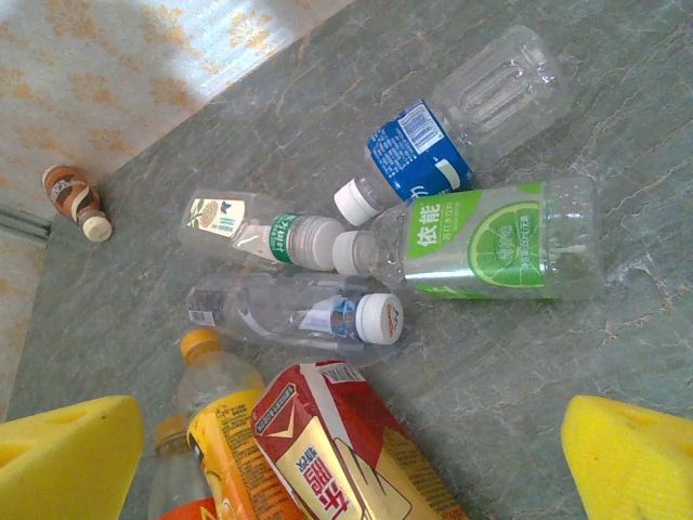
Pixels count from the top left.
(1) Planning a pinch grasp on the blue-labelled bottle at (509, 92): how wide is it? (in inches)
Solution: 2.2 in
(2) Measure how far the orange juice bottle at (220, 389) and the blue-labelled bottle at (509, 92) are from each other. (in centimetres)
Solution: 26.7 cm
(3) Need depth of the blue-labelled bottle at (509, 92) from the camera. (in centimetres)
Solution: 24.5 cm
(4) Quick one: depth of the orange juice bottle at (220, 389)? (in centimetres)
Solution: 29.3 cm
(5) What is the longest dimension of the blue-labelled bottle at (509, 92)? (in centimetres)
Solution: 15.8 cm
